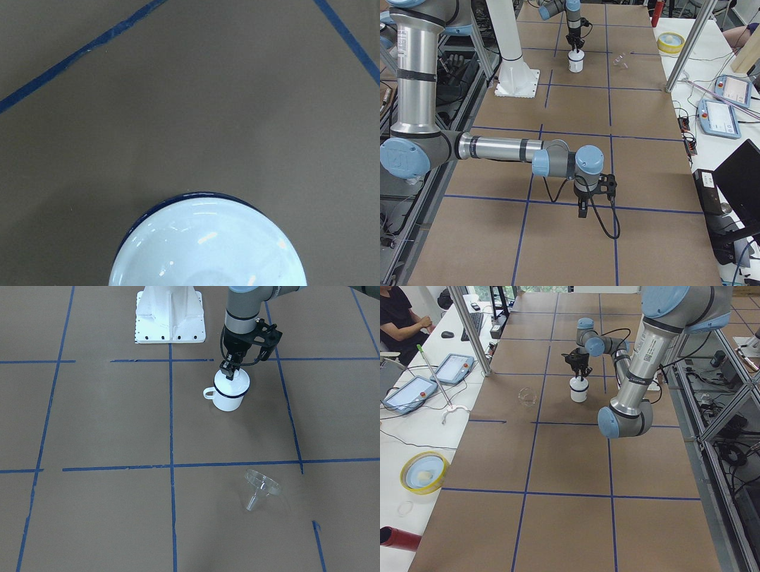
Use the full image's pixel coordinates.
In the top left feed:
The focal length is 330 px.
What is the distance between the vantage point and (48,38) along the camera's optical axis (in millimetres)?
307

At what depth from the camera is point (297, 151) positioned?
11.82 inches

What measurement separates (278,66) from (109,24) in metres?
0.163

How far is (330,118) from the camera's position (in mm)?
304

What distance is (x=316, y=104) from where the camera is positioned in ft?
0.999

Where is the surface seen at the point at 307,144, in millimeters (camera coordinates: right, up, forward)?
(108, -1, 301)

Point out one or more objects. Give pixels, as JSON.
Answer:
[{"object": "white lid", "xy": [209, 255]}]

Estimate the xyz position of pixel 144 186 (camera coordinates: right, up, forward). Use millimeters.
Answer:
(-41, -39, 296)

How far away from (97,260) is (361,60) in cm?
30.5

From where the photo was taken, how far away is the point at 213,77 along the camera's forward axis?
0.306 m

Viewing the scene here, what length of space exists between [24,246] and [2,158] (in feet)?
0.266

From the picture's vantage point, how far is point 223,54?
30.8cm

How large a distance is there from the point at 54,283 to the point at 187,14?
27.4 centimetres

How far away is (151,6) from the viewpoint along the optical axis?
12.28 inches

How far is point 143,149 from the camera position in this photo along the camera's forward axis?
0.980 feet
